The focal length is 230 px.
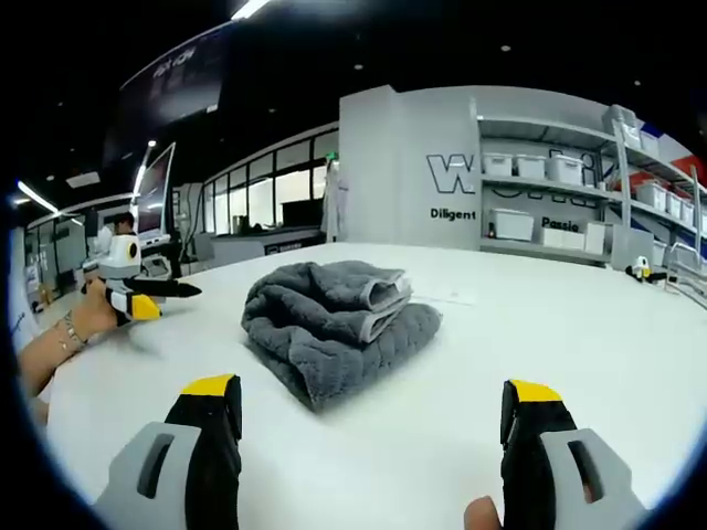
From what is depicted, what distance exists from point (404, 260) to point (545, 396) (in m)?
0.65

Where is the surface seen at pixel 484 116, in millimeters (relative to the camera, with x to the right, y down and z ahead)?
(1013, -1376, 1487)

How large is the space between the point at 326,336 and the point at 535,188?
2.59 metres

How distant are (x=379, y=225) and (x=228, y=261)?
193.1cm

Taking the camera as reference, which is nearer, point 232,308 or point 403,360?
point 403,360

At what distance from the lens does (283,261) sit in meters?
0.74

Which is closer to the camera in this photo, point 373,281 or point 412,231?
point 373,281

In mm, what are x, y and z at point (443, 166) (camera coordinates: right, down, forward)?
(864, -1237, 2341)

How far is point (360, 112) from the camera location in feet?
8.08

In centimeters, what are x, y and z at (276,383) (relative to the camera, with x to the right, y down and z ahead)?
(-7.9, 9.5, 17.9)

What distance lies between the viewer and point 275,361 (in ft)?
0.64

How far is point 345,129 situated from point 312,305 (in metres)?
3.07

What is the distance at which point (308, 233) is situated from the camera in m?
2.67

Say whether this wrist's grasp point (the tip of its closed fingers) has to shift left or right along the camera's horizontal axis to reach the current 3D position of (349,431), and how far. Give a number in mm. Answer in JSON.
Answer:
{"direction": "left", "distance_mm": 23}

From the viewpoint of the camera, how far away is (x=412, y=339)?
22.1 centimetres

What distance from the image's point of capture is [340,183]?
2.66m

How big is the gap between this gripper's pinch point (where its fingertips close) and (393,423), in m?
0.05

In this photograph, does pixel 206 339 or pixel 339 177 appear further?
pixel 339 177

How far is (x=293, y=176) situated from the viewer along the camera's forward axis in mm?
3994

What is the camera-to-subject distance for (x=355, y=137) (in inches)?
101.85

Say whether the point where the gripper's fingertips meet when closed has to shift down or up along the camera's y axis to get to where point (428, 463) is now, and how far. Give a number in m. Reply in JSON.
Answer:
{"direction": "down", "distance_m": 0.057}

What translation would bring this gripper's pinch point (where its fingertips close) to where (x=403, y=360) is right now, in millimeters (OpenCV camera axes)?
(24, 27, 87)

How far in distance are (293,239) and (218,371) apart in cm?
247.1

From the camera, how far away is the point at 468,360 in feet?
0.68

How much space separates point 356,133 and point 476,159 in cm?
164.0

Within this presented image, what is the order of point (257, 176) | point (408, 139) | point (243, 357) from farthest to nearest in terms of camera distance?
point (257, 176), point (408, 139), point (243, 357)

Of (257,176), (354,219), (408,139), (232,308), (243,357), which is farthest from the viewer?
(257,176)
